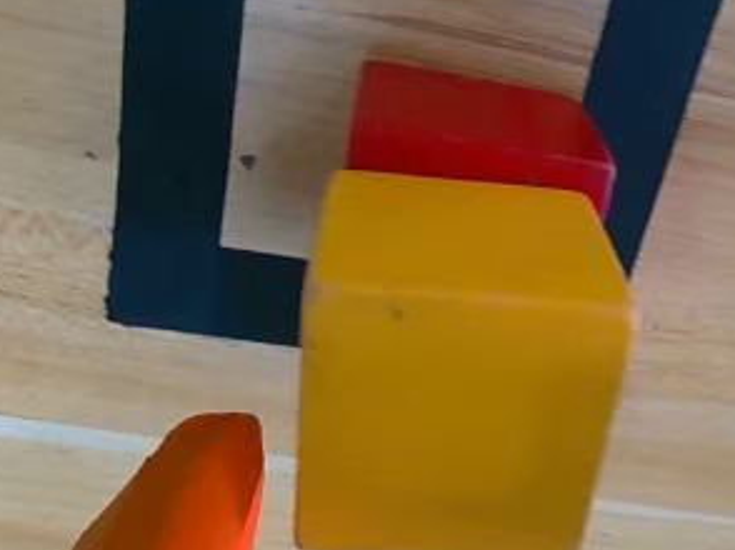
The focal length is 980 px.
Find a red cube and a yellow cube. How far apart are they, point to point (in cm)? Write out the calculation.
Red cube: at (421, 121), depth ~ 14.9 cm
Yellow cube: at (466, 306), depth ~ 11.2 cm
Gap in the image plane ~ 3.2 cm
Depth gap = 14.9 - 11.2 = 3.7 cm
Total distance = sqrt(gap in the image plane**2 + depth gap**2) = sqrt(3.2**2 + 3.7**2) = 4.9 cm
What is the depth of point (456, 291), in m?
0.11
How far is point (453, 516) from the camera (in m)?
0.13
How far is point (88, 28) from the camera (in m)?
0.17
